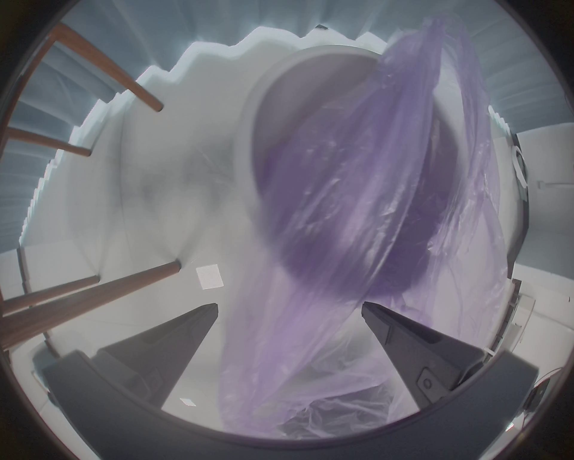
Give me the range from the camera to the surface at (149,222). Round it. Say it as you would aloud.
Thirty centimetres

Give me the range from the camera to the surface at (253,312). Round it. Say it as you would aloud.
Thirty-three centimetres

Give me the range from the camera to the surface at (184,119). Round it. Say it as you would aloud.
Twenty-eight centimetres

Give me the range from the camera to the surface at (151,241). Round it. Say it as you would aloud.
Thirty centimetres

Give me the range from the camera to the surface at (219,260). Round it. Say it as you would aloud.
Thirty-two centimetres

